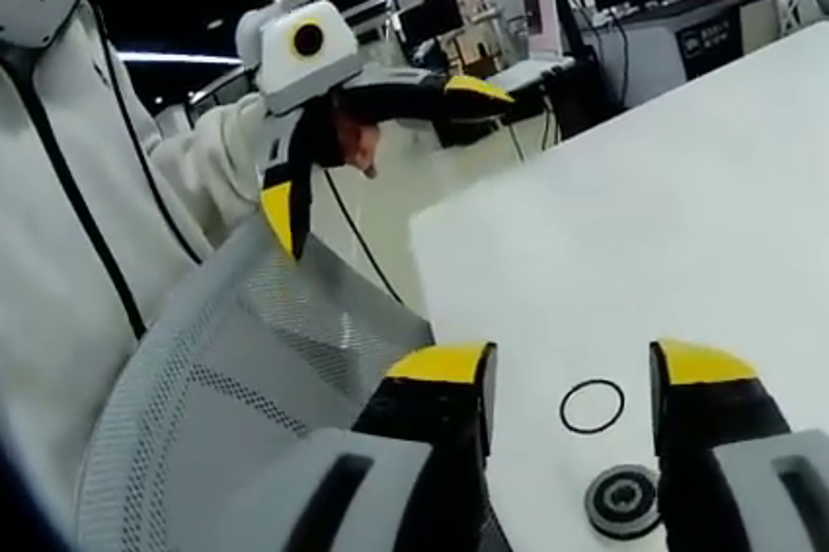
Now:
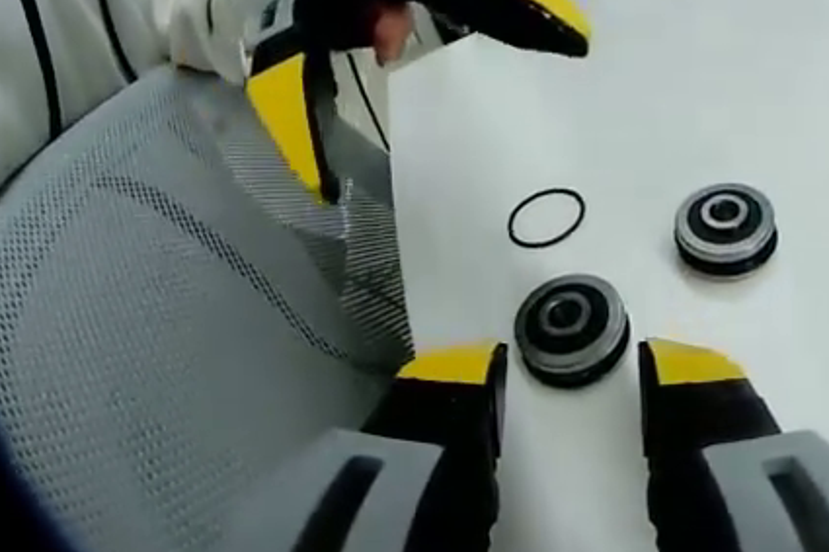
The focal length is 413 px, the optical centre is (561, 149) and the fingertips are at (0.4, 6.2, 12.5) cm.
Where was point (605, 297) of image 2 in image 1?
[650, 481]
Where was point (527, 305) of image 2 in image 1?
[592, 488]
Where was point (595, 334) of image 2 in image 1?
[645, 509]
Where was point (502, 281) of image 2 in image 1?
[562, 463]
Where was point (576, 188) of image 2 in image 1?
[614, 380]
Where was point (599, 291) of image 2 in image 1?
[646, 477]
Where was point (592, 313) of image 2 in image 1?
[642, 495]
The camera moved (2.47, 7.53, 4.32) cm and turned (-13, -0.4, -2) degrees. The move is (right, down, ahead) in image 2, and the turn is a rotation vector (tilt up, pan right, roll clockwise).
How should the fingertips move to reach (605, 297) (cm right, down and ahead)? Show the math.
Match in image 1: (650, 481)
Lens distortion: too large to triangulate
Estimated depth ≈ 14.3 cm
Right of the camera ≈ 1.6 cm
Down from the camera ≈ 5.4 cm
Offset = (right, down, depth) − fingertips = (1.6, 5.4, 14.3) − (0.4, 6.2, 12.5) = (1.2, -0.8, 1.8) cm
Would closing now pinch that exact spot? no
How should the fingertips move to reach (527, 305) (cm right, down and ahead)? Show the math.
Match in image 1: (592, 488)
Lens distortion: too large to triangulate
Estimated depth ≈ 15.1 cm
Right of the camera ≈ -1.3 cm
Down from the camera ≈ 6.0 cm
Offset = (right, down, depth) − fingertips = (-1.3, 6.0, 15.1) − (0.4, 6.2, 12.5) = (-1.7, -0.2, 2.6) cm
Would closing now pinch that exact spot? no
